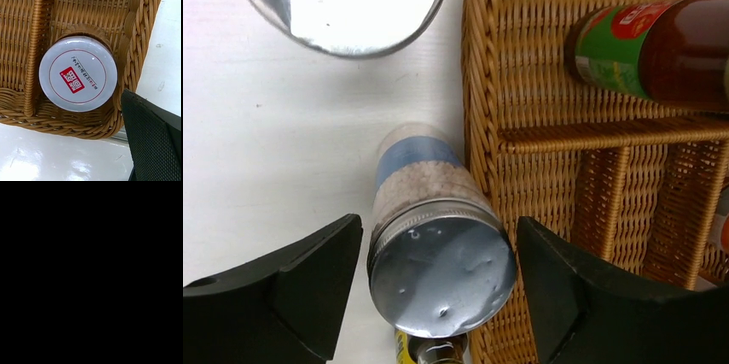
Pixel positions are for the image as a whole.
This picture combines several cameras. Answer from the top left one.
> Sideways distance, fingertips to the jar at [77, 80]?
Right by 0.6 inches.
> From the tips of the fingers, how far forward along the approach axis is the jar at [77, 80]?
0.8 inches.
